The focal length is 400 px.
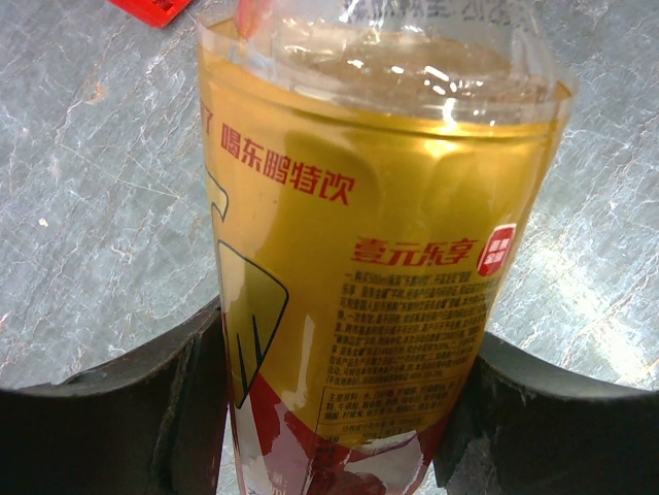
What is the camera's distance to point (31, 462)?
0.050 metres

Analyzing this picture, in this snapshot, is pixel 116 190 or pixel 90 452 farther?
pixel 116 190

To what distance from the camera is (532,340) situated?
29.0 cm

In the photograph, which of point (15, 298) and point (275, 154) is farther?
point (15, 298)

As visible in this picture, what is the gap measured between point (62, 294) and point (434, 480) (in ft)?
1.153

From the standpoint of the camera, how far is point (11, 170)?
36.5 cm

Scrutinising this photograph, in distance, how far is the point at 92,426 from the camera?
0.186 ft

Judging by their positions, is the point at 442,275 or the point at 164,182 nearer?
the point at 442,275

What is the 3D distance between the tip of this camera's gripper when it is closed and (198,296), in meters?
0.218

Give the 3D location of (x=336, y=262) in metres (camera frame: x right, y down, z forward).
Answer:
(0.000, 0.002, 0.061)

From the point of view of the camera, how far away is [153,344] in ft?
0.314

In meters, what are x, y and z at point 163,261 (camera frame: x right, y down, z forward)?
(-0.146, 0.011, 0.340)

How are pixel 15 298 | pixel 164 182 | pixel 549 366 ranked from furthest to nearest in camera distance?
pixel 15 298 > pixel 164 182 > pixel 549 366

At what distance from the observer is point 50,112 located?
0.356 m

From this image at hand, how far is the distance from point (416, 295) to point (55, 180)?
40.0 cm

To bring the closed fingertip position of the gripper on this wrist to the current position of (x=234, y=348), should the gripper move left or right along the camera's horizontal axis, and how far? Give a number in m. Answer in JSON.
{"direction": "left", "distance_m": 0.019}

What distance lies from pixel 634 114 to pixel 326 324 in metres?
0.312

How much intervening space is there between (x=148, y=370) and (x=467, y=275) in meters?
0.063

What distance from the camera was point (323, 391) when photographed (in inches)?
2.93

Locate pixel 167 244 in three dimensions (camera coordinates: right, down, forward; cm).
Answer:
(-14.2, -0.3, 33.9)

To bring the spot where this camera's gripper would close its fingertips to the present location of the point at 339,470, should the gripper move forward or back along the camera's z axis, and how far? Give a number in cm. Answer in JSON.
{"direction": "back", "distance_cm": 6.1}

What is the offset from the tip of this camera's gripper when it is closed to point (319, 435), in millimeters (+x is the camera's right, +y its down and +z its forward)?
(-1, 18, -68)

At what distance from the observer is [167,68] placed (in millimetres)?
336

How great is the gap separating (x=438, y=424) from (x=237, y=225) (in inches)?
2.52

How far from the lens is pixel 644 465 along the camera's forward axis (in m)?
0.043

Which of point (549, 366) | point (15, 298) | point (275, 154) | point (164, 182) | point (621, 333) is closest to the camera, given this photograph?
point (275, 154)

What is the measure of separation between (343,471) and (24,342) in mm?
402
